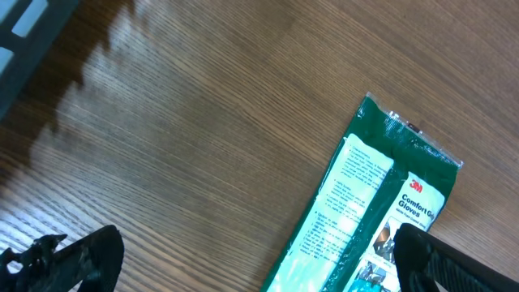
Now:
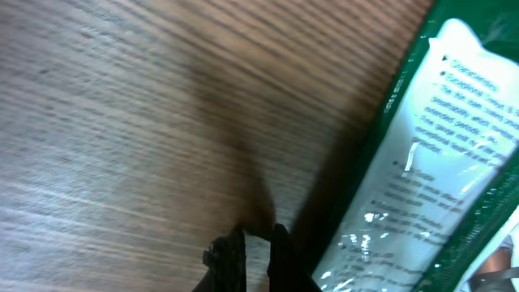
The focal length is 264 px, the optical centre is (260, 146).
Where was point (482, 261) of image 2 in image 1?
[379, 234]
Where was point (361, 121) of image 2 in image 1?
[324, 165]
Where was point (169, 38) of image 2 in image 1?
[263, 130]
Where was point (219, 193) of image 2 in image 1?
[270, 186]
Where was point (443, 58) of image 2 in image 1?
[350, 145]
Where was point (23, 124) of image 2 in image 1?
[213, 151]
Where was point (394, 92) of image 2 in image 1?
[336, 155]
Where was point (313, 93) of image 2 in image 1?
[307, 153]
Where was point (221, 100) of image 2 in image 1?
[276, 151]
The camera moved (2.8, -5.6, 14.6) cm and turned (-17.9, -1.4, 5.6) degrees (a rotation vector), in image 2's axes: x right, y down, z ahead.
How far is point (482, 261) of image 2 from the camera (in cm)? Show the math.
In image 1: (379, 234)
Lens distortion: small
With the camera's turn undone = (379, 234) rotated by (17.9, 1.4, -5.6) degrees = (385, 137)
Disparity in y = 137 − 261 = -124 px
Pixels from centre = 137 − 146 = -9 px
Depth = (focal length × move down − pixels from centre × move ahead) / disparity = (264 × (-5.6) − (-9) × 14.6) / (-124) = (-1478.4 − (-131.4)) / (-124) = -1347 / (-124) = 10.9 cm
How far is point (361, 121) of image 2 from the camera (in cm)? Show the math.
In image 1: (324, 165)
Lens distortion: small
With the camera's turn undone = (324, 165) rotated by (17.9, 1.4, -5.6) degrees = (330, 74)
Disparity in y = 74 − 121 = -47 px
Pixels from centre = 74 − 146 = -72 px
Depth = (focal length × move down − pixels from centre × move ahead) / disparity = (264 × (-5.6) − (-72) × 14.6) / (-47) = (-1478.4 − (-1051.2)) / (-47) = -427.2 / (-47) = 9.1 cm
